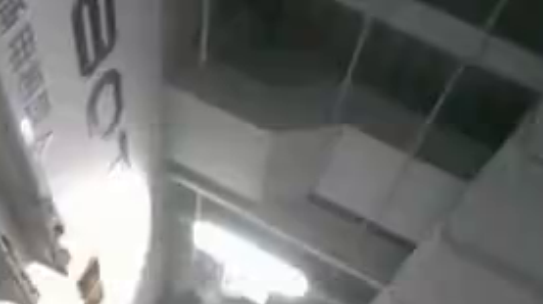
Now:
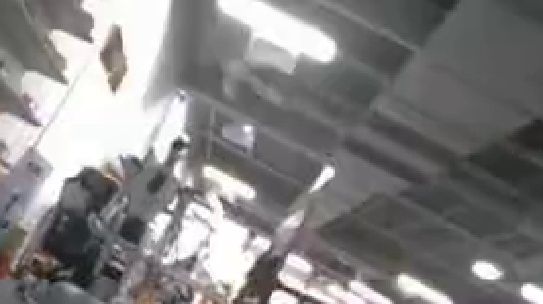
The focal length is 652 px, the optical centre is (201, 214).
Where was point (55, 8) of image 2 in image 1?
[35, 244]
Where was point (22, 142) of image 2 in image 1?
out of view
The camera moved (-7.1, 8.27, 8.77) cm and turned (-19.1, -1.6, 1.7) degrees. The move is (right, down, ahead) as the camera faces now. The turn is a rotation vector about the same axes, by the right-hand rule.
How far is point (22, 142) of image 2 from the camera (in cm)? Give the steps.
Same point in image 1: out of view, so can't triangulate
Depth ≈ 439.8 cm
